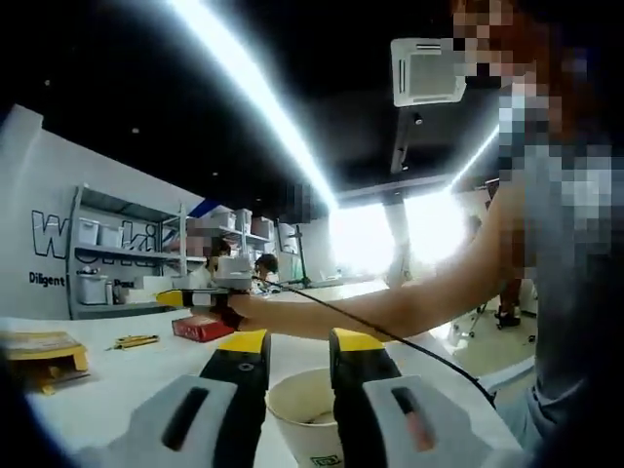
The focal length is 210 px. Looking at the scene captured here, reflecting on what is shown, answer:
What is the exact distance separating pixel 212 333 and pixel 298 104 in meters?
2.63

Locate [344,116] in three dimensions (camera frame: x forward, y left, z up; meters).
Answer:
(2.508, -0.515, 1.688)

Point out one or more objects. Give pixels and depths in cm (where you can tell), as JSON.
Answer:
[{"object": "flat red pouch", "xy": [202, 327], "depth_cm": 45.9}, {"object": "smooth white table", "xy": [117, 375]}, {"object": "round paper cup", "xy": [304, 414]}, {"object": "flat yellow cardboard box", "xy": [42, 356]}]

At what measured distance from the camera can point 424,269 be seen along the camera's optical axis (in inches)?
163.99

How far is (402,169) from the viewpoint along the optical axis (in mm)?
4034

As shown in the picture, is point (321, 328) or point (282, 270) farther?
point (282, 270)

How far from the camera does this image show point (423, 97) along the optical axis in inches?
65.41

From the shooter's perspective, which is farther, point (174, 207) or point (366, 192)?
point (366, 192)

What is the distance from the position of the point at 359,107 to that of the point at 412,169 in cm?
240.5

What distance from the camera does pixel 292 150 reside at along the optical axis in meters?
2.85

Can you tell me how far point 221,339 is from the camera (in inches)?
18.88

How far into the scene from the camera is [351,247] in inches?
189.76

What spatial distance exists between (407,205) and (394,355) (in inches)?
200.64

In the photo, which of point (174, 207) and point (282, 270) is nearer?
point (282, 270)

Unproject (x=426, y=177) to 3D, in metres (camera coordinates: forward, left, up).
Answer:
(4.197, -2.839, 1.407)

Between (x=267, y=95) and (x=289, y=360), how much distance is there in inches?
89.79

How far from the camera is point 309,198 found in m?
4.91

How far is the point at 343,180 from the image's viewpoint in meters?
4.47
